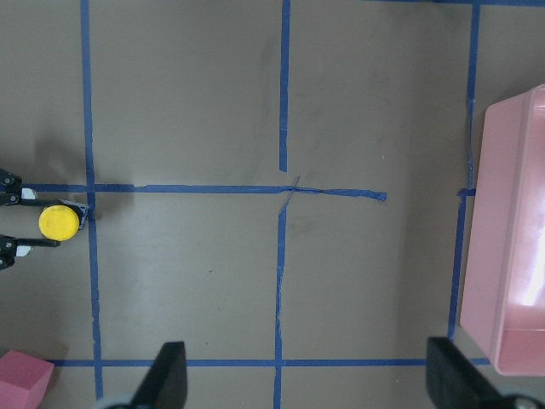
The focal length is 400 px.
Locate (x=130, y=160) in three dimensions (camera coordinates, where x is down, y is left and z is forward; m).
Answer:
(-0.057, 0.181, 0.500)

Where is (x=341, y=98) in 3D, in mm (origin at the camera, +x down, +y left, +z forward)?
(-135, -85, 499)

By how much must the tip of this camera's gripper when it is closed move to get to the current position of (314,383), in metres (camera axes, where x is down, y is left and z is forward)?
(0.186, -0.044, 0.384)

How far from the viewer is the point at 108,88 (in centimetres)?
48.7

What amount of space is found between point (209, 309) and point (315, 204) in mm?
198

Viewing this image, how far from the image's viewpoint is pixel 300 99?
497 mm

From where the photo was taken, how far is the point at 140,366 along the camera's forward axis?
53.5 cm

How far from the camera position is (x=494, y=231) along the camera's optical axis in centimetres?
46.6

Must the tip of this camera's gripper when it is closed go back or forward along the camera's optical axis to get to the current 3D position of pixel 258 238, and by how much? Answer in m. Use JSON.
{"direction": "forward", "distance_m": 0.357}

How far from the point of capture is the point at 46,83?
1.587ft

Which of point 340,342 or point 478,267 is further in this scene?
point 340,342

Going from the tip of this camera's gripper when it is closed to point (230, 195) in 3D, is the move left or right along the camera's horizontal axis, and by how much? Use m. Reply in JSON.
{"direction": "left", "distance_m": 0.068}

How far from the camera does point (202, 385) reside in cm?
53.9

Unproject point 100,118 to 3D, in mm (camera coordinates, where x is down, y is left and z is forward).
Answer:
(-109, 215, 491)

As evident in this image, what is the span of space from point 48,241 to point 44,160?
131 mm

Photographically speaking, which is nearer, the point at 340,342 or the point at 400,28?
the point at 400,28

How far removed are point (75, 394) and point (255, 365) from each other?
249mm

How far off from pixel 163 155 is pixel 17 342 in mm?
320

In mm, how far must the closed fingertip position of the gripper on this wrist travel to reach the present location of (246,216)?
359

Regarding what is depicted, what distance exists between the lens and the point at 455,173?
0.52 meters

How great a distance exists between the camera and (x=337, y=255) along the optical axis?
0.52 m

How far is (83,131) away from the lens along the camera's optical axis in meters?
0.49

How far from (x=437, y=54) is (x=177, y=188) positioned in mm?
369

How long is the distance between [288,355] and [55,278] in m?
0.33
